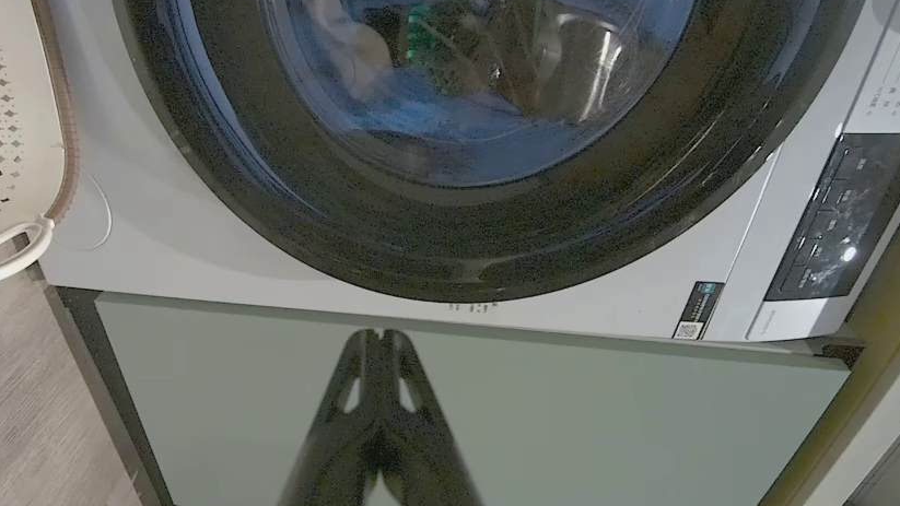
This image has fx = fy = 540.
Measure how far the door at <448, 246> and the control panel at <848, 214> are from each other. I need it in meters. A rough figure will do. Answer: 0.32 m or so.
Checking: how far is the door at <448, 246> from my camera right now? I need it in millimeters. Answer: I'd estimate 438 mm.
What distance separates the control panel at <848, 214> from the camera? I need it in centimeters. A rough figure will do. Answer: It's about 41 cm away.
